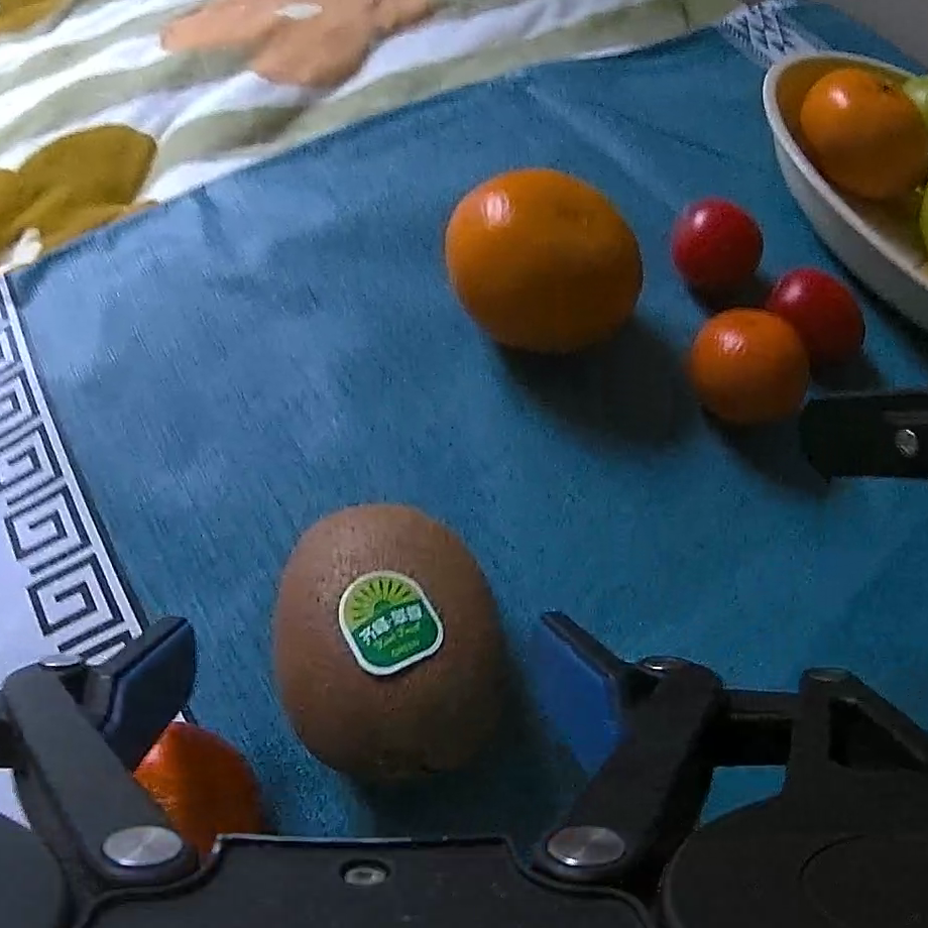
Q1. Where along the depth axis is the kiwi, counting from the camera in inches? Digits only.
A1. 5.6

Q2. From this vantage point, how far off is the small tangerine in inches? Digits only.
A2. 5.5

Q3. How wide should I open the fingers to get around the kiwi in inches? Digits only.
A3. 1.8

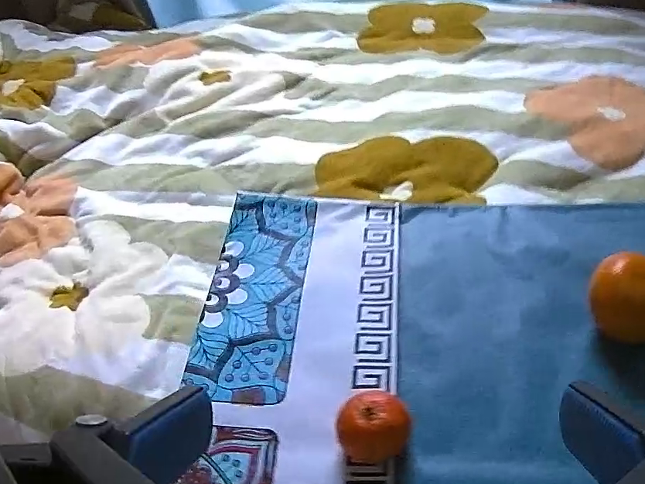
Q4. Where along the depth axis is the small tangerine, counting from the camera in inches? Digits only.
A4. 10.9

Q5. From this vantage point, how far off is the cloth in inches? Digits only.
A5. 15.2

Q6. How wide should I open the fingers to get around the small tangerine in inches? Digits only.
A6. 1.5

